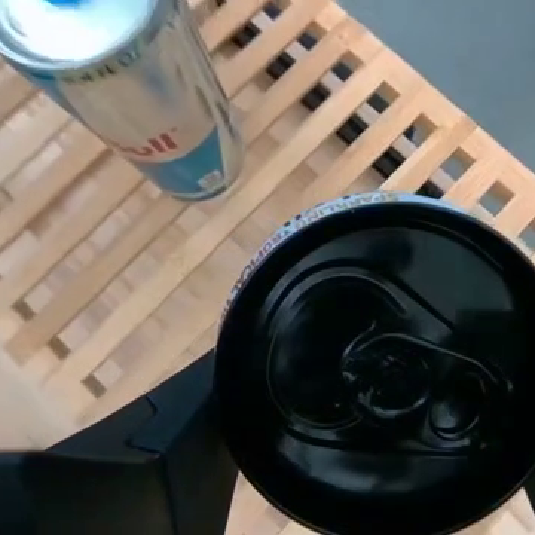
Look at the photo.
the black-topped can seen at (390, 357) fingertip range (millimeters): 30
